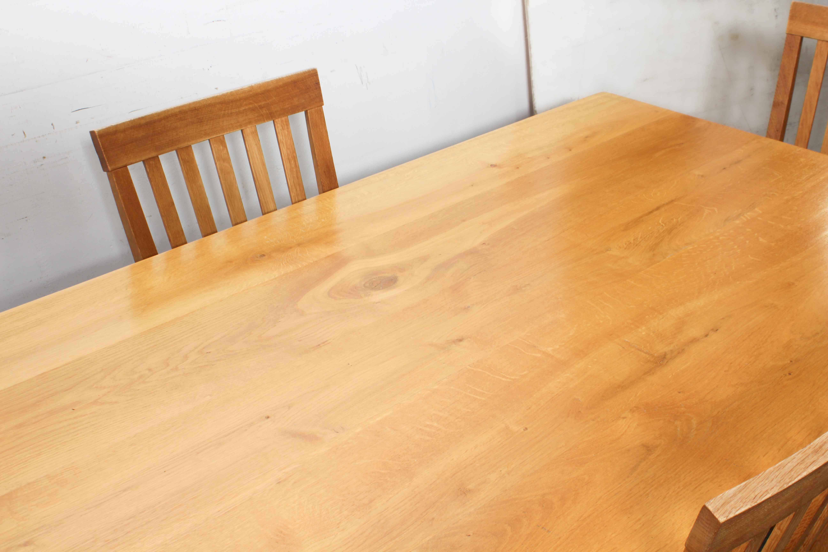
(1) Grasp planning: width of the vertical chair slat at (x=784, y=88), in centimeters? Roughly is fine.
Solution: 4
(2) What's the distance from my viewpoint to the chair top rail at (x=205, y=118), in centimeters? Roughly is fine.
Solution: 173
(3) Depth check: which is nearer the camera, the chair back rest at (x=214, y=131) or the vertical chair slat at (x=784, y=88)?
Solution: chair back rest
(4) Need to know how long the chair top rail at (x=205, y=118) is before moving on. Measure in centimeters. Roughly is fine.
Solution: 43
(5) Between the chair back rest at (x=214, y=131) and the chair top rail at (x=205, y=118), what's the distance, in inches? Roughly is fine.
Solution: 1
